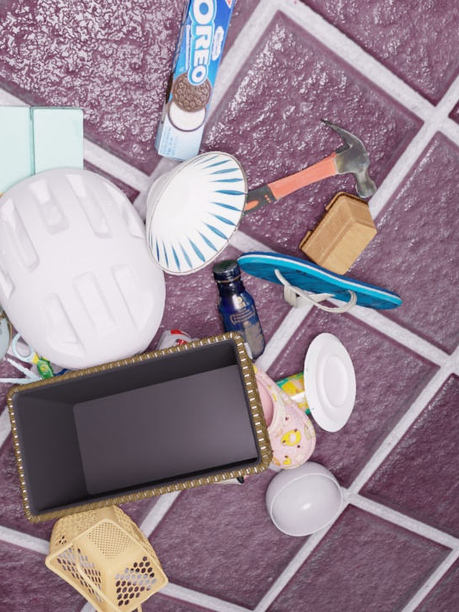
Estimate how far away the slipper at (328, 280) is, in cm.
117.5
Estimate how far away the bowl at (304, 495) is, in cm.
136.1
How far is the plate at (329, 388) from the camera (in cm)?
124.2
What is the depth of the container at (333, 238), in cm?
115.6
